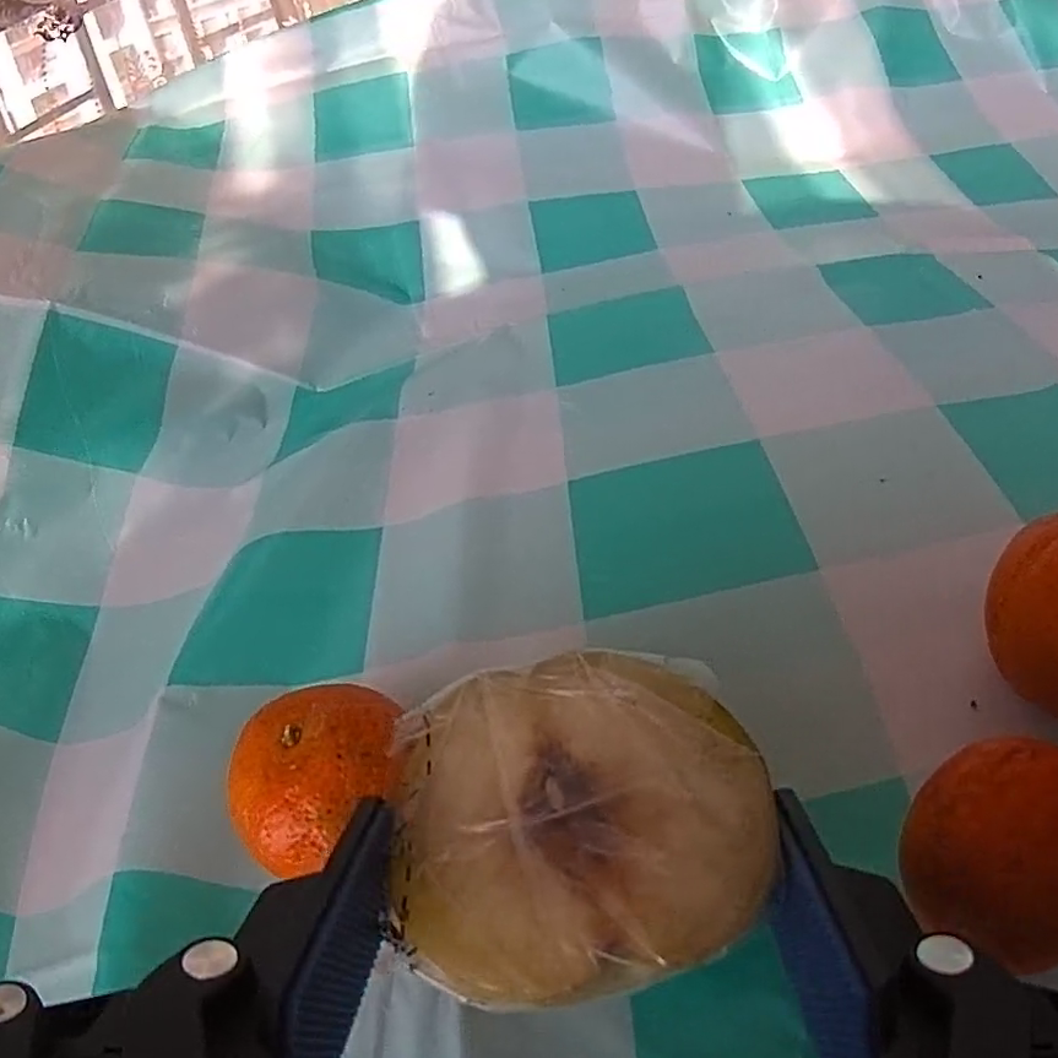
Hey, which is nearer the camera, the wrapped cut fruit or the checked tablecloth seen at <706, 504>?

The wrapped cut fruit

camera to the small orange distance pls

12.5 cm

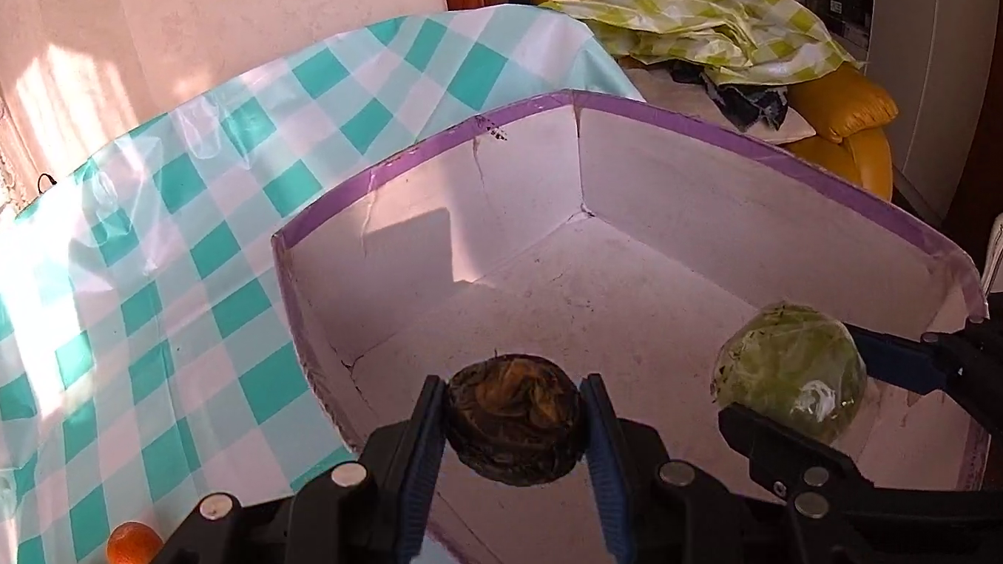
Hey, which is nearer the camera, the dark brown round fruit seen at <516, 426> or the green fruit seen at <788, 371>?

The dark brown round fruit

camera to the teal checked cloth distance pls

40.9 cm

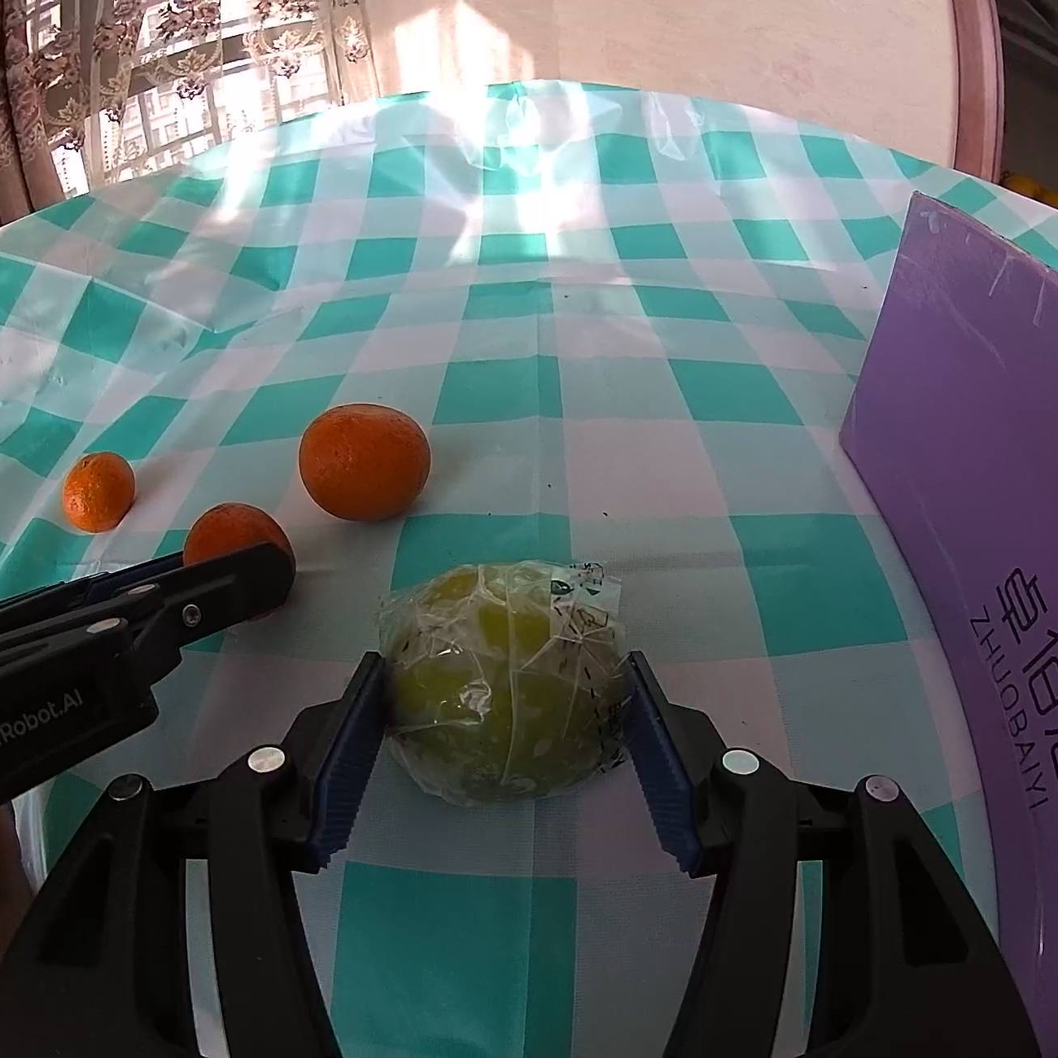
camera to the wrapped green fruit distance pls

9.2 cm

